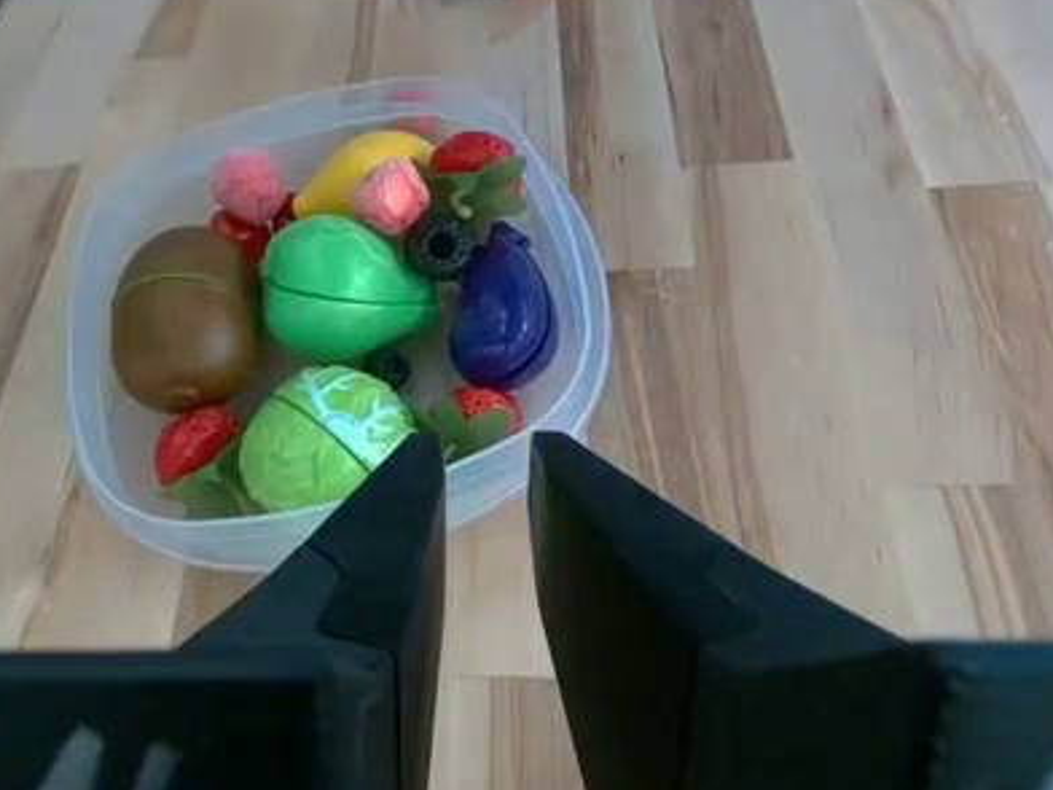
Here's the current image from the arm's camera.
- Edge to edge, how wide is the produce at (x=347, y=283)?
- 5.8 centimeters
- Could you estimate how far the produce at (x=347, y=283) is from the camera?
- 28.1 centimeters
